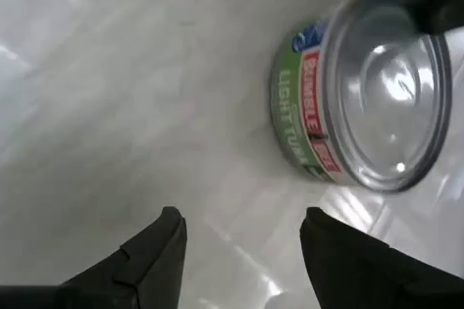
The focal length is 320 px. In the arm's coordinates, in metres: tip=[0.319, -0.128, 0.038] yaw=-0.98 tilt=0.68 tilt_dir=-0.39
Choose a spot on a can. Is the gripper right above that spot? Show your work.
Can: at (361, 78)
Spot straight below the gripper: (210, 218)
Offset right in the image ≈ 0.044 m
Offset up in the image ≈ 0.053 m
Image right, in the arm's axes = (cos(yaw), sin(yaw)) = (cos(-0.98), sin(-0.98)) = (0.557, -0.830)
Image up, in the arm's axes = (-sin(yaw), cos(yaw)) = (0.830, 0.557)
Move = offset right × image right + offset up × image up = 0.044 × (0.557, -0.830) + 0.053 × (0.830, 0.557) = (0.068, -0.007) m
Target = tip + move = (0.319, -0.128) + (0.068, -0.007) = (0.387, -0.135) m
Length of the move = √(0.068² + (-0.007)²) = 0.068 m
Lined up (within 0.02 m)? 0.068 ≥ 0.02, so no
